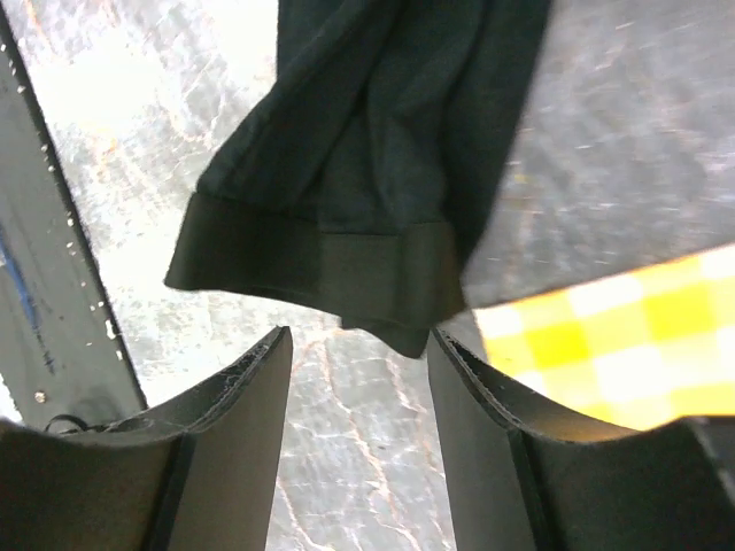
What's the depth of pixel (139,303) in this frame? about 278 millimeters
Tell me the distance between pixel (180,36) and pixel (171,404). about 201 millimeters
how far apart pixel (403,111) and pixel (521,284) about 98 millimeters
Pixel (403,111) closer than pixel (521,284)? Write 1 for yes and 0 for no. 1
